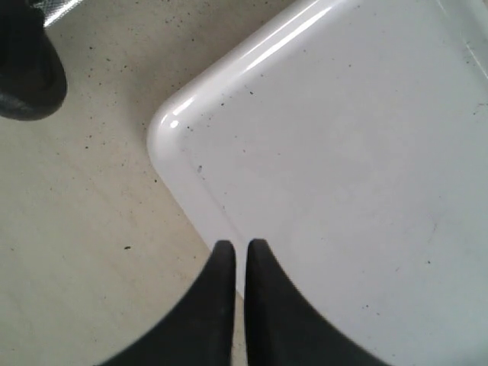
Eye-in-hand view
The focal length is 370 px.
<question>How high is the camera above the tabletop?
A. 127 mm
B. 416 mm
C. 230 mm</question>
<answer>C. 230 mm</answer>
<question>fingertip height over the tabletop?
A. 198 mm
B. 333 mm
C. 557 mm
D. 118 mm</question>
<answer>D. 118 mm</answer>
